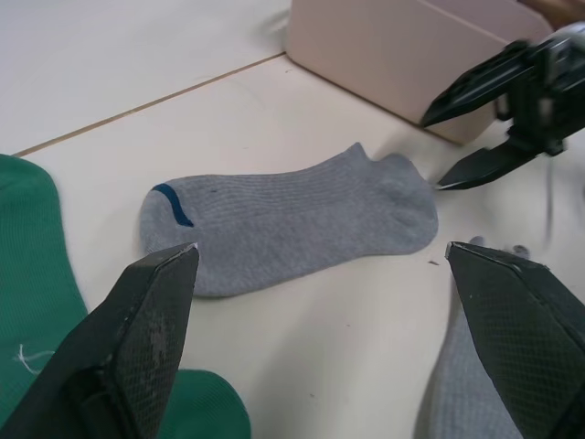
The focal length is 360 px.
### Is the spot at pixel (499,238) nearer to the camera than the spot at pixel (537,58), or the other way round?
The spot at pixel (537,58).

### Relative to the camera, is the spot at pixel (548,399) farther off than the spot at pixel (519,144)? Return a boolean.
False

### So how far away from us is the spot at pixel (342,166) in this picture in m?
About 0.276 metres.

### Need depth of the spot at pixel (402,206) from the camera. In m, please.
About 0.263 metres.

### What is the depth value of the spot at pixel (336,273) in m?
About 0.214 metres.

